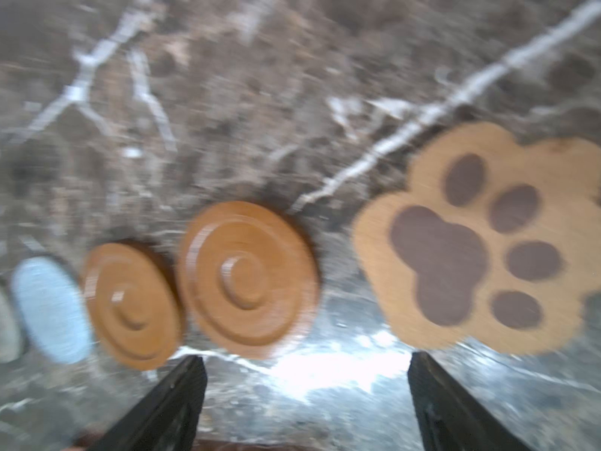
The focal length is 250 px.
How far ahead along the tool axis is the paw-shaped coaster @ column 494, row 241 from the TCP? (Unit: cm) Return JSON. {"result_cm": 4.9}
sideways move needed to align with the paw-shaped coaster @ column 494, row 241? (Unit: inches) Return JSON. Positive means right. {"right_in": 3.8}
